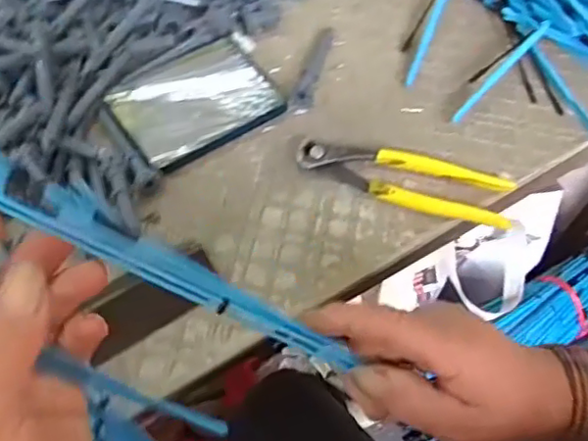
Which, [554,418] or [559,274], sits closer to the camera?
[554,418]

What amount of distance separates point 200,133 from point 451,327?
289mm

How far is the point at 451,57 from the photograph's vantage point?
0.548m

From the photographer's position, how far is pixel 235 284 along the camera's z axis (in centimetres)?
42.7

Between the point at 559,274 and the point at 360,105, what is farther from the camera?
the point at 559,274

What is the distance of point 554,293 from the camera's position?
2.702 ft

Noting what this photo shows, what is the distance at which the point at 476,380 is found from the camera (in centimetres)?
27.3

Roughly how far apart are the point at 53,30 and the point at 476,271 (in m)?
0.679

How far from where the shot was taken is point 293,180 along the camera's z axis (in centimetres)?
47.2

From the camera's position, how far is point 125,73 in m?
0.512

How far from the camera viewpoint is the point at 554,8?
53.6cm

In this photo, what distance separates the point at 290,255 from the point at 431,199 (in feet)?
0.374

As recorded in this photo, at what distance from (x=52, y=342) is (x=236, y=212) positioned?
8.36 inches

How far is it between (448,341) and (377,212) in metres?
0.197

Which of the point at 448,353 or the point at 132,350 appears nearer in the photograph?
the point at 448,353

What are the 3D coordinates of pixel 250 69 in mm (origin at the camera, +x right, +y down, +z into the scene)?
(-38, -132, 525)

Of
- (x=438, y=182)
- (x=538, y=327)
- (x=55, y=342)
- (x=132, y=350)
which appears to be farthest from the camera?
(x=538, y=327)

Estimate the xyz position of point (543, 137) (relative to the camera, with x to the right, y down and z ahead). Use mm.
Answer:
(211, -70, 510)

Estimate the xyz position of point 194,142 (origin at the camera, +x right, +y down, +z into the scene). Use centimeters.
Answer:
(-8.0, -6.3, 48.8)

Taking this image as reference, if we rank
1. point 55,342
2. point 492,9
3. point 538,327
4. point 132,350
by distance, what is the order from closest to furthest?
point 55,342 < point 132,350 < point 492,9 < point 538,327

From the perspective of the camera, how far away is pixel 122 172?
1.484 ft

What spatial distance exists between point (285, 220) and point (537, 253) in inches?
19.04

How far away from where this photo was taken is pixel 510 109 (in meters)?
0.520
